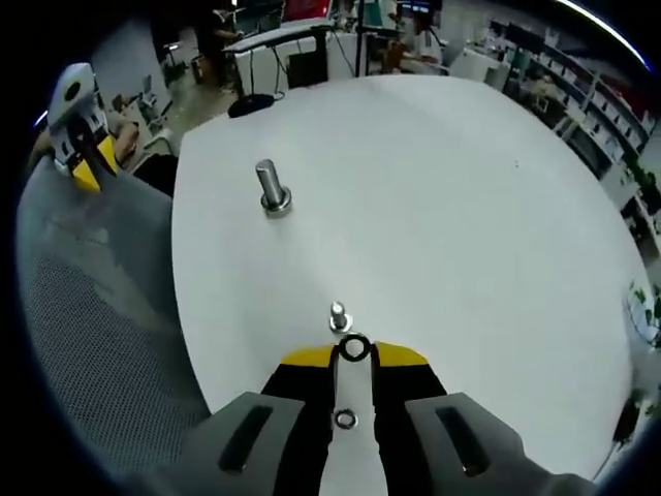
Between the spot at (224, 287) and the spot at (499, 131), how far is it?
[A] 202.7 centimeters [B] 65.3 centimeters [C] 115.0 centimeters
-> B
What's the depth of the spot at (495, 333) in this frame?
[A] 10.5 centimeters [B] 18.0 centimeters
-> B
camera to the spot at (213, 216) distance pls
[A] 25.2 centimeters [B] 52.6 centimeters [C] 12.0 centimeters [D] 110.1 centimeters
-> A
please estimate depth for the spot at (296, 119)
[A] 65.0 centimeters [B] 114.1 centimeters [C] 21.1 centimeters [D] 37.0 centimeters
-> D
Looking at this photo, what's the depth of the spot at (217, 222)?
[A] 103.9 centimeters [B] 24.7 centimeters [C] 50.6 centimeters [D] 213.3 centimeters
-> B
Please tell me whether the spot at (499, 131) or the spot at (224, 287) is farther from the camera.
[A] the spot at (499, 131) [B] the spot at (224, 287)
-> A
